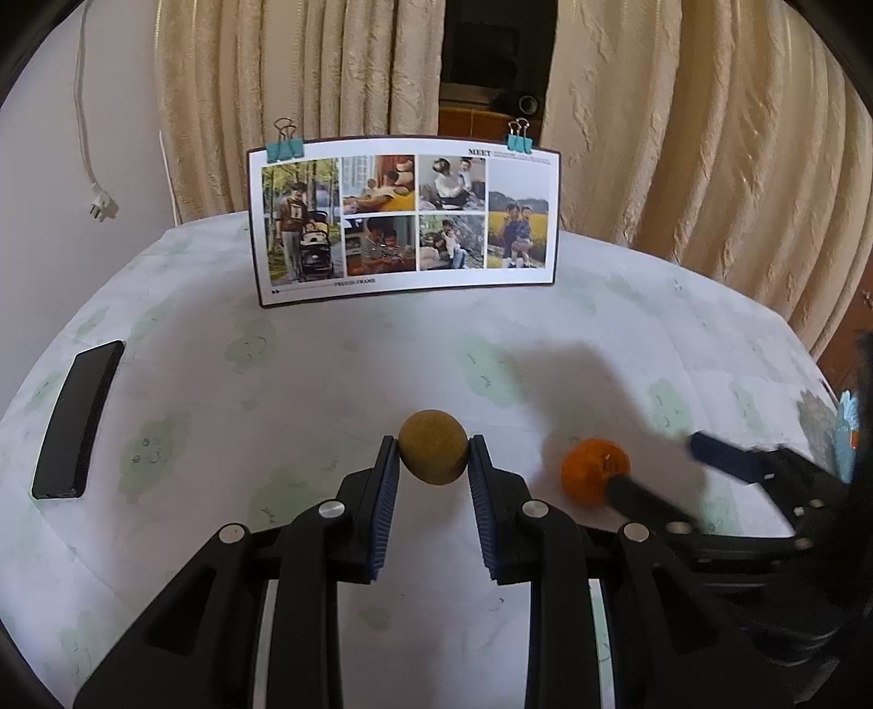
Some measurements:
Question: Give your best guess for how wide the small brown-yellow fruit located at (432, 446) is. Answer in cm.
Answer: About 2.5 centimeters.

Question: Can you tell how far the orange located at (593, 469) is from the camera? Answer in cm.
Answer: Looks like 14.9 centimeters.

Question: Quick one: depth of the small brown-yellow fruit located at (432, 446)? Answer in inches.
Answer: Roughly 4.4 inches from the viewpoint.

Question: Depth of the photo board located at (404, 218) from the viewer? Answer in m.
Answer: It's roughly 0.271 meters from the lens.

